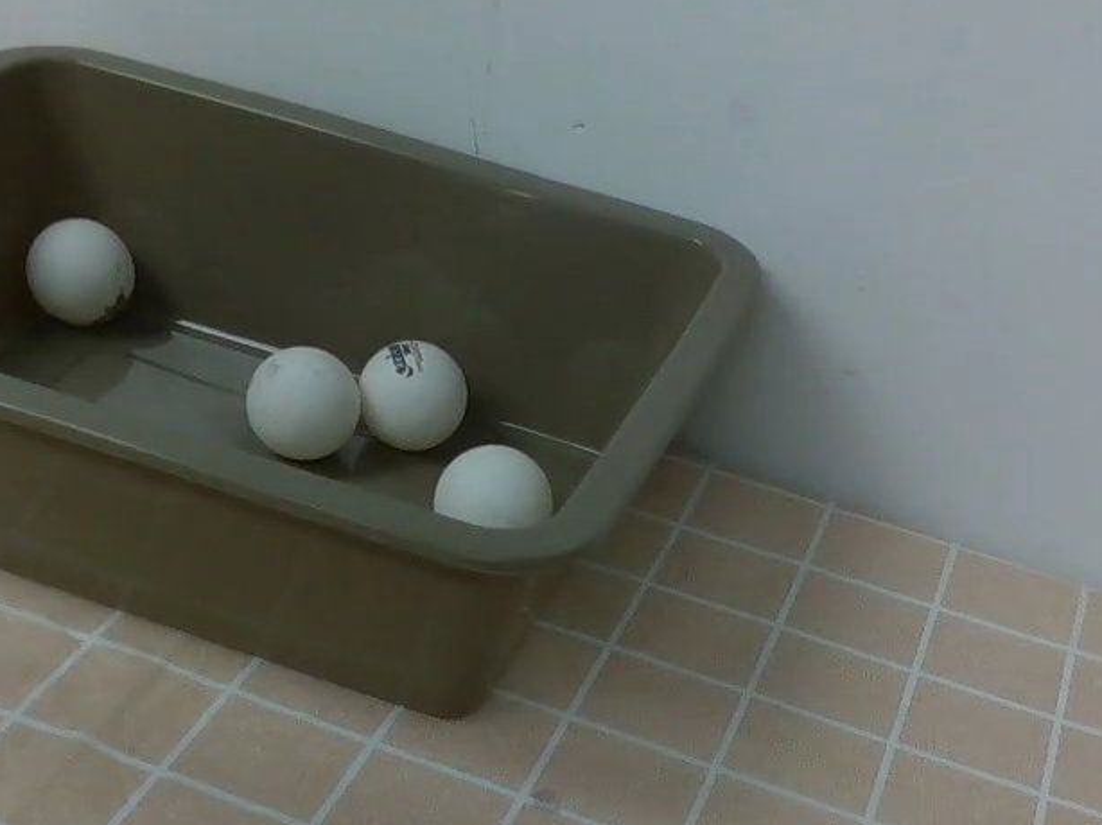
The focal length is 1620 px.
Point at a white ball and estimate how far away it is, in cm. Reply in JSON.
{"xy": [83, 264], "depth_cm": 61.4}
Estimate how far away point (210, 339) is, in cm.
64.4
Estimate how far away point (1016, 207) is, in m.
0.537
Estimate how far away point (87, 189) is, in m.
0.638
